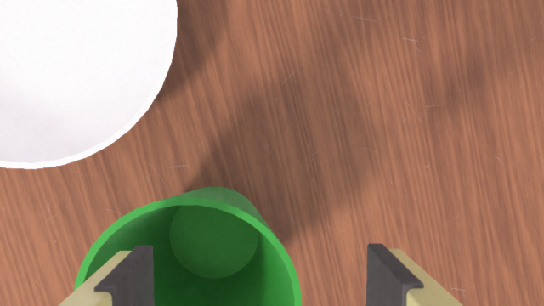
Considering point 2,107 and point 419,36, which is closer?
point 2,107

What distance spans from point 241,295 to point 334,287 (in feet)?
0.235

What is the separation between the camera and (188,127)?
0.818ft

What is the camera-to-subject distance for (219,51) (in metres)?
0.246

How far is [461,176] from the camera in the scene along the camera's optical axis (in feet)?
0.854

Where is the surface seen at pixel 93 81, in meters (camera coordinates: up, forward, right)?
(0.045, 0.240, -0.112)

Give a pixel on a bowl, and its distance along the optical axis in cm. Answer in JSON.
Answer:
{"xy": [77, 74], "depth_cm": 23.9}

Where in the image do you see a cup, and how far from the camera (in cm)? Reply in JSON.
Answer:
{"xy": [203, 252], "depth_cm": 25.3}

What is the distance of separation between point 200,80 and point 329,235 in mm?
134

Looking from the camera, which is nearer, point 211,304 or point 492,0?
point 211,304

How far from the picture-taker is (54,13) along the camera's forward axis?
0.772ft

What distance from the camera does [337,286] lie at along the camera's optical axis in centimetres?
26.3

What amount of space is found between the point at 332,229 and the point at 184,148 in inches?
4.45

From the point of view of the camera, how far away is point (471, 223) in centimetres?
26.4

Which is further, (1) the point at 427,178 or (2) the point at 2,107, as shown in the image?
(1) the point at 427,178

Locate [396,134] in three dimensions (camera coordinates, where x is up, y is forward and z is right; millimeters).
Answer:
(12, 256, 83)

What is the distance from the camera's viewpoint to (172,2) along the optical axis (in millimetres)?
196

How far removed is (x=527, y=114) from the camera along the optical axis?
259 mm

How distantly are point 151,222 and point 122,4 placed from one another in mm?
135
